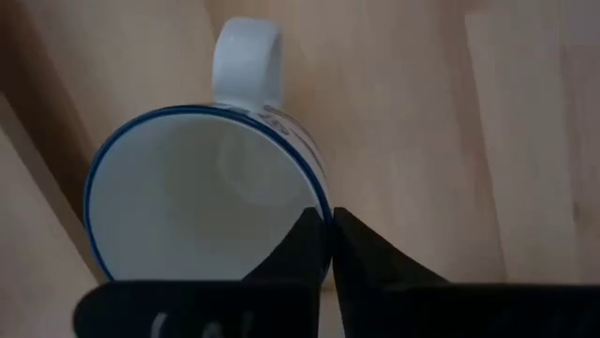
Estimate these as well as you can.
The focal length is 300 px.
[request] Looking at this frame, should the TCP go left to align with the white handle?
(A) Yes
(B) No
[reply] (A) Yes
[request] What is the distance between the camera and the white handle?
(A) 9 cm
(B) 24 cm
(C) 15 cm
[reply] (A) 9 cm
